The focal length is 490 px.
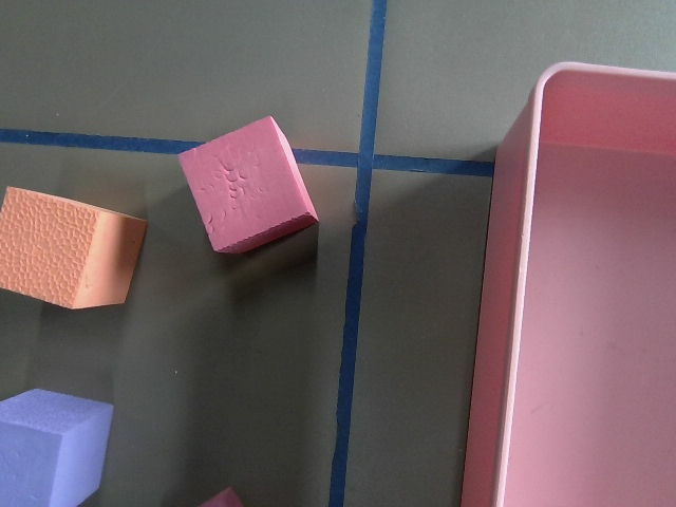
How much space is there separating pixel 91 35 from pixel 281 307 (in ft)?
0.786

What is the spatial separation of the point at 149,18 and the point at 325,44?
0.422 ft

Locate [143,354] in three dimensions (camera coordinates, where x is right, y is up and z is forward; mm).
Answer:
(-138, -72, 343)

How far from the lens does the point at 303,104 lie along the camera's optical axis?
340mm

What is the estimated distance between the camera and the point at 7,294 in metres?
0.350

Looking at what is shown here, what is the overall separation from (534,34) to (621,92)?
109mm

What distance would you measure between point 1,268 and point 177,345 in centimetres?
11.6

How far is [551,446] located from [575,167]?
185mm

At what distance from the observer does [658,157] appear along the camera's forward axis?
0.322 m

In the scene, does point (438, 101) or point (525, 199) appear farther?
point (438, 101)

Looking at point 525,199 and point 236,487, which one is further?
point 236,487

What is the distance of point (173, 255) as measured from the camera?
0.343 m

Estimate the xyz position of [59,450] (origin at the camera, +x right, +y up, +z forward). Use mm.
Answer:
(-164, -117, 286)

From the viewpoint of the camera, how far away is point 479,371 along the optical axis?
307 millimetres

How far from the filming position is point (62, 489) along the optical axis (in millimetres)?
296

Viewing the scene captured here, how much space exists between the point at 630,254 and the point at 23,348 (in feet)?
1.389

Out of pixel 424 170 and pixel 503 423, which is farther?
pixel 424 170

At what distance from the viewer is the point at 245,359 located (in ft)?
1.109

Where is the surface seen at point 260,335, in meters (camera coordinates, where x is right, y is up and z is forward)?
(-0.055, -0.058, 0.338)

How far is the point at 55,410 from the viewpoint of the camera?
318mm

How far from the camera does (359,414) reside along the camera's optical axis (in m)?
0.332
